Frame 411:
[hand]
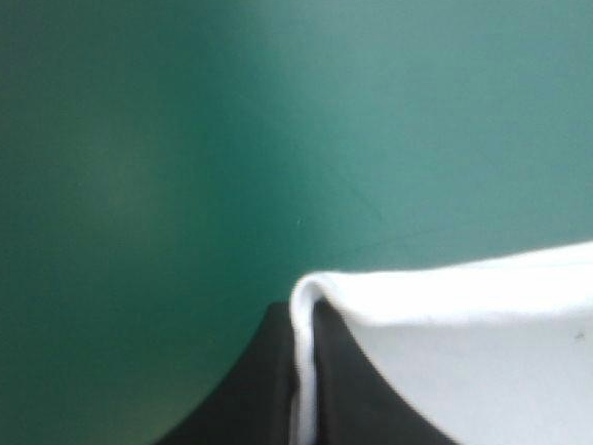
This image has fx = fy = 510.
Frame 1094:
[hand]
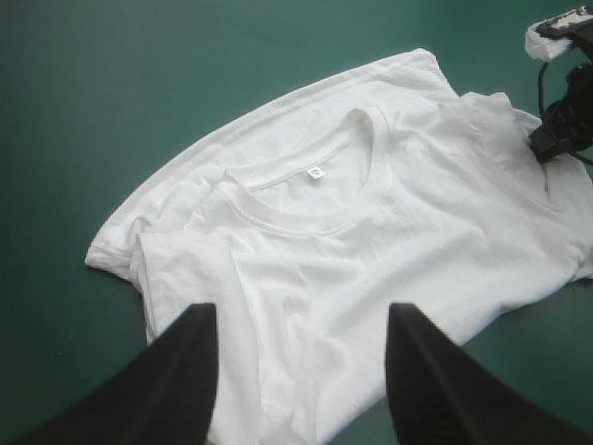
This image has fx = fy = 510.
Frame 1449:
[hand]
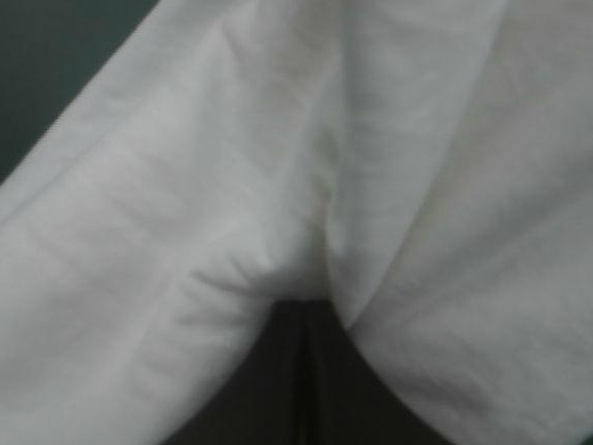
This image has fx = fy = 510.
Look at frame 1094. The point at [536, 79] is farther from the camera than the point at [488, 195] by 8.6 centimetres.
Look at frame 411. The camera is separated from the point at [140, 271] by 28.9 centimetres.
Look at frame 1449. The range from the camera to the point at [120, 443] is 11.5 centimetres.
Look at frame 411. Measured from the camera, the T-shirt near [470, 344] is 23.7 centimetres away.
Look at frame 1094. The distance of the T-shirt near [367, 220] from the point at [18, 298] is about 31.3 centimetres.
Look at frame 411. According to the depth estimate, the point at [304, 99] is 30.2 centimetres from the camera.
